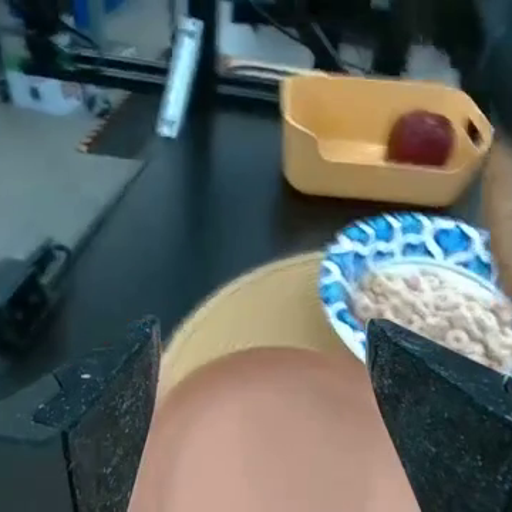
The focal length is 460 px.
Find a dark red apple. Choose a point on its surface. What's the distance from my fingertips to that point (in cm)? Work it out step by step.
Where the fingertips would meet: pixel (269, 336), depth ≈ 10.9 cm
Dark red apple: pixel (420, 138), depth ≈ 44.7 cm
Ahead = object depth - fingertip depth = 44.7 - 10.9 = 33.8 cm
Right of the fingertips ≈ 17.9 cm
Down from the fingertips ≈ -13.5 cm
Total distance = √(ahead² + right² + down²) = √(33.8² + 17.9² + (-13.5)²) = 40.6 cm
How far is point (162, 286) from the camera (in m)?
0.382
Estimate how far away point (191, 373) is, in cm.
29.4
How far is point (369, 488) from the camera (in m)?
0.264
